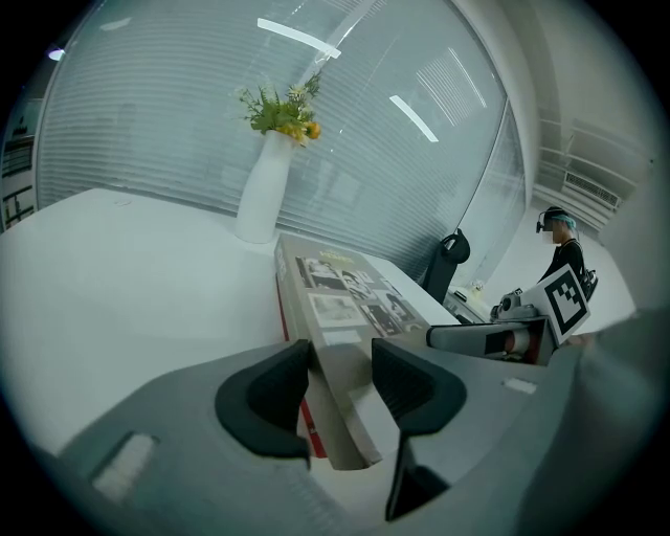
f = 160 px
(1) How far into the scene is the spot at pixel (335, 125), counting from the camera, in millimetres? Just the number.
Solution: 390
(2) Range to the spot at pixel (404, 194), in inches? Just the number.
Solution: 24.2
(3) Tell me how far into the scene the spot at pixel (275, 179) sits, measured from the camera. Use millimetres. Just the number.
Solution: 288
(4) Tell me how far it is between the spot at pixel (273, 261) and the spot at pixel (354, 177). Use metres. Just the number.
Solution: 0.408
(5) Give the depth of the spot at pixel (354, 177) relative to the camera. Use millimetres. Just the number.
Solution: 506
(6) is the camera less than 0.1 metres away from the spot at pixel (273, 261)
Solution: No.
